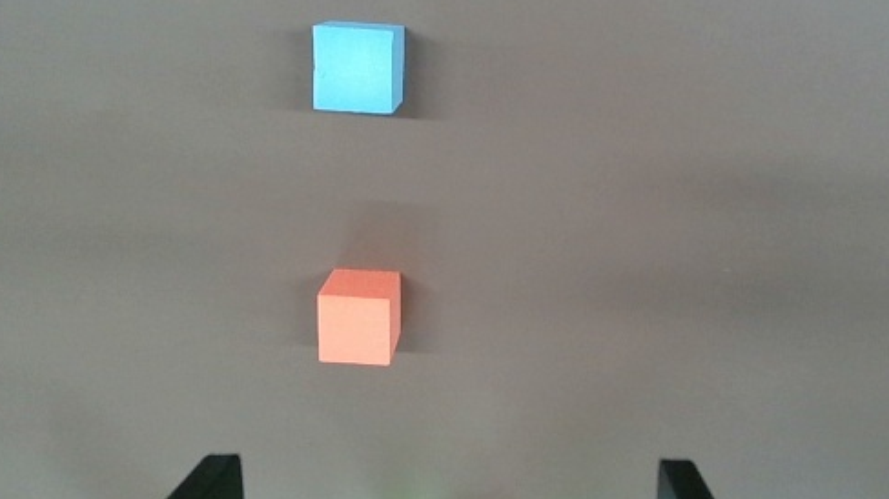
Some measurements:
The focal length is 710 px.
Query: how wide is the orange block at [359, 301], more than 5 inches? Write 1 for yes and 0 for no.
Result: 0
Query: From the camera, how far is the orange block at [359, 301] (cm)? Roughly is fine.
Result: 59 centimetres.
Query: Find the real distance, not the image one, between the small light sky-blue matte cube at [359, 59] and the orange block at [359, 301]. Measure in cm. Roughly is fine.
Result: 20 centimetres.
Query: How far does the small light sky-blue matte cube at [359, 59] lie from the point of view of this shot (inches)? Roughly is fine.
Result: 20 inches.
